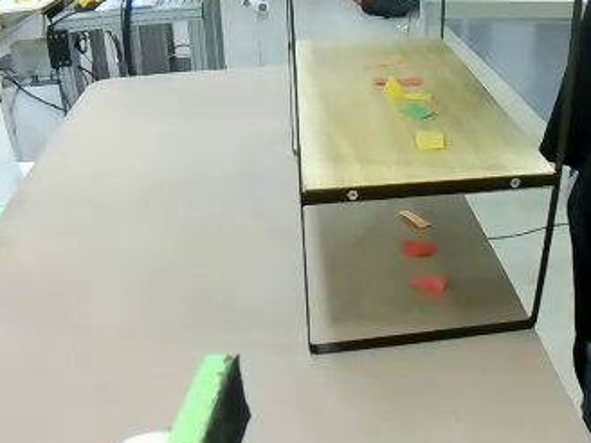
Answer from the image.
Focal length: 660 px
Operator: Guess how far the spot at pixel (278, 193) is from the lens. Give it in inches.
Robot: 32.1 in
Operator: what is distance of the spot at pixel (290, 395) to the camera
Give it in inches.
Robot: 20.2 in
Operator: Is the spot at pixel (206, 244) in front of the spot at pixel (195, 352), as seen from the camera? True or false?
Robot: False
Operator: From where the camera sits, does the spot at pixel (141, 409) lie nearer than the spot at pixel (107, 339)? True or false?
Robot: True
